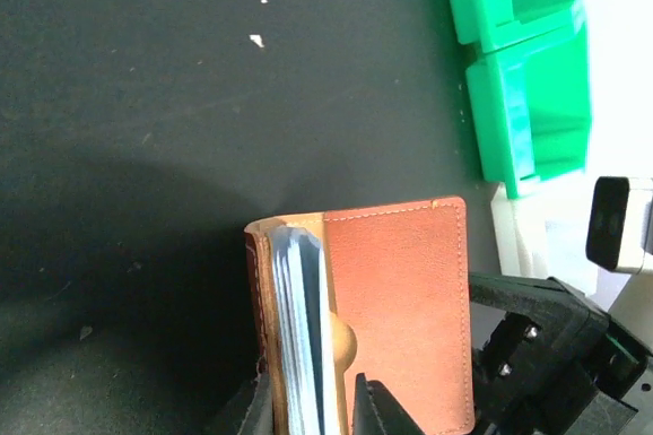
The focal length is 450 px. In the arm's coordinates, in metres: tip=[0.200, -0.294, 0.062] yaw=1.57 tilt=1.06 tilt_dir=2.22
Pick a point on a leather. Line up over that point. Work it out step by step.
Leather: pixel (395, 257)
Where the gripper would land: (312, 403)
Error right in the image ≈ 0.062 m
Error up in the image ≈ 0.037 m
Image right, in the arm's axes = (cos(yaw), sin(yaw)) = (cos(1.57), sin(1.57)) = (0.001, 1.000)
Image up, in the arm's axes = (-sin(yaw), cos(yaw)) = (-1.000, 0.001)
Move = error right × image right + error up × image up = 0.062 × (0.001, 1.000) + 0.037 × (-1.000, 0.001) = (-0.037, 0.062) m
Goal = tip + move = (0.200, -0.294) + (-0.037, 0.062) = (0.163, -0.232) m
Length of the move = √((-0.037)² + 0.062²) = 0.072 m
Lined up to begin with (within 0.02 m)? 0.072 ≥ 0.02, so no
